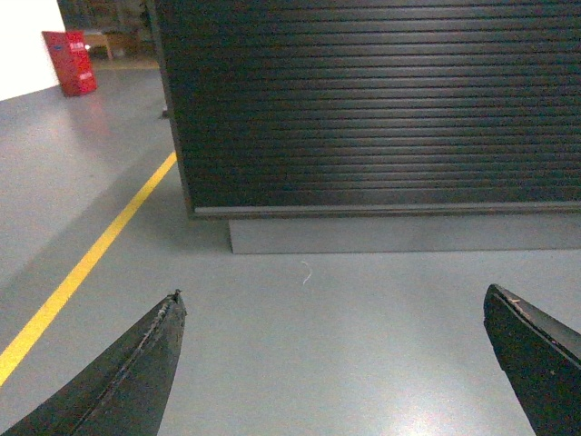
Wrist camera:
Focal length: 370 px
farther from camera (the spot at (507, 181) vs the spot at (241, 254)): The spot at (241, 254).
line length the spot at (507, 181) to the spot at (434, 104): 11 inches.
distant one of the spot at (552, 79), the spot at (300, 260): The spot at (300, 260).
the spot at (446, 202) z distance from camera: 37 inches.
dist the spot at (300, 260) to the spot at (241, 254): 7 inches.
lens-to-spot at (434, 104) distance: 33 inches.
